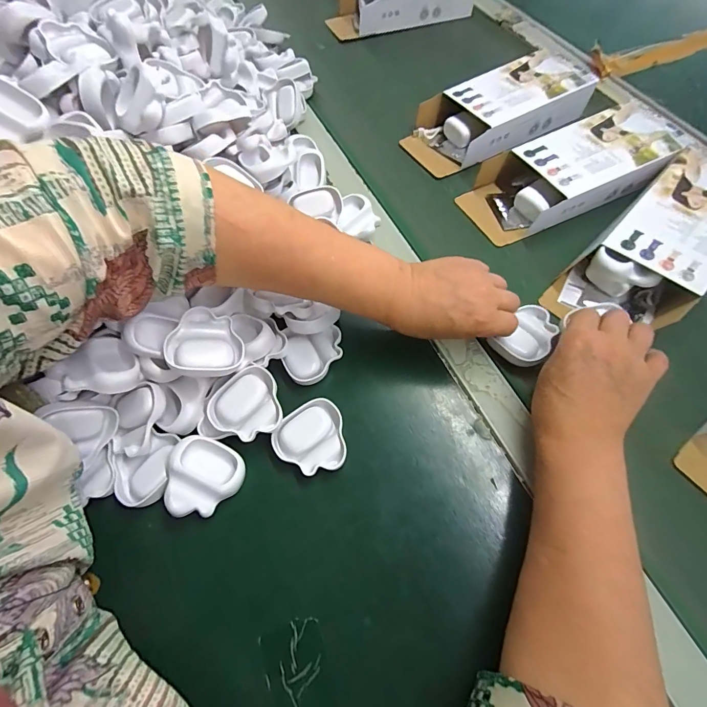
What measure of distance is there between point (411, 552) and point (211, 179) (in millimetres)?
318

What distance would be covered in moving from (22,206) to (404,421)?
0.30 metres

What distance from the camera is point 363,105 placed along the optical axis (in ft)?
2.08

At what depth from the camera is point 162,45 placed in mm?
451

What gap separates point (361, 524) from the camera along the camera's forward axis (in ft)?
1.05

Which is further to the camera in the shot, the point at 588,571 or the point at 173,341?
the point at 173,341

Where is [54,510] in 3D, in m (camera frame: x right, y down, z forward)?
(-0.207, 0.109, 0.272)

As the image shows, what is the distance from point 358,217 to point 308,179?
3.36 inches

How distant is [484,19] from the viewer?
679 millimetres

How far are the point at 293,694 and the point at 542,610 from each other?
17.8cm

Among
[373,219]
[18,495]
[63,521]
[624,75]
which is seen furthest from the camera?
[624,75]

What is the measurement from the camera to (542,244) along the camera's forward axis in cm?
45.4

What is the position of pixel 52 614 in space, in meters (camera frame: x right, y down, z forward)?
(-0.173, 0.150, 0.226)

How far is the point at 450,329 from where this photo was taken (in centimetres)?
33.0

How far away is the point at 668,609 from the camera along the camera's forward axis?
27.5 centimetres

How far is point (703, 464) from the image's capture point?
32.5 cm

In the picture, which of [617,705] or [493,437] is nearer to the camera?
[617,705]

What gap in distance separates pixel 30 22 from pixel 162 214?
1.058 ft

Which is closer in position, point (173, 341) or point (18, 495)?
point (18, 495)

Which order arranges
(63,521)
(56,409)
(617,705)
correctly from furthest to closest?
1. (56,409)
2. (63,521)
3. (617,705)

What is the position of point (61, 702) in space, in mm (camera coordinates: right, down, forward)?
(-142, 169, 190)

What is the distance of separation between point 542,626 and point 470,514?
0.09 m

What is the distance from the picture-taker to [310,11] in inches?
29.41
